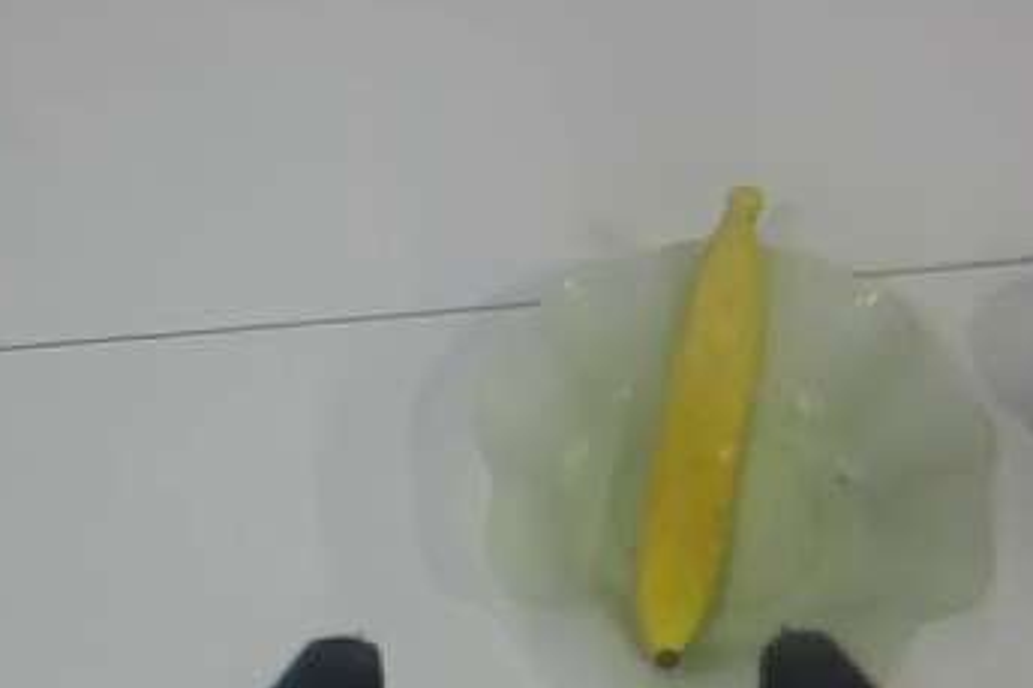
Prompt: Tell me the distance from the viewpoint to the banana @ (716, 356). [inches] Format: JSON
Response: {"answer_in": 24.9}

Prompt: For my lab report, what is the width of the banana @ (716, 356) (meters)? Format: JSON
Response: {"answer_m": 0.036}

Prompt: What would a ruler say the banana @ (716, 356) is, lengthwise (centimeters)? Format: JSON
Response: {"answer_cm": 19.8}

